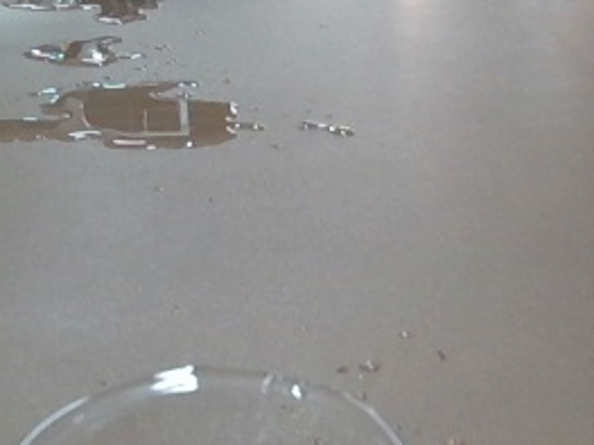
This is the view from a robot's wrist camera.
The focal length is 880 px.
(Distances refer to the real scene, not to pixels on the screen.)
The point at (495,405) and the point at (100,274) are 5 inches apart.
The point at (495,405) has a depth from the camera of 9 inches.
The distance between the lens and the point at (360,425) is 8 inches.
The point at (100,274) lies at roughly 11 inches from the camera.
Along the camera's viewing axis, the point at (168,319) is 10 inches out.
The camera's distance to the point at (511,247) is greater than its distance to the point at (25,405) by 3 inches.
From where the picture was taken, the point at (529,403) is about 9 inches away.
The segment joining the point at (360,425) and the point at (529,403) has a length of 2 inches.
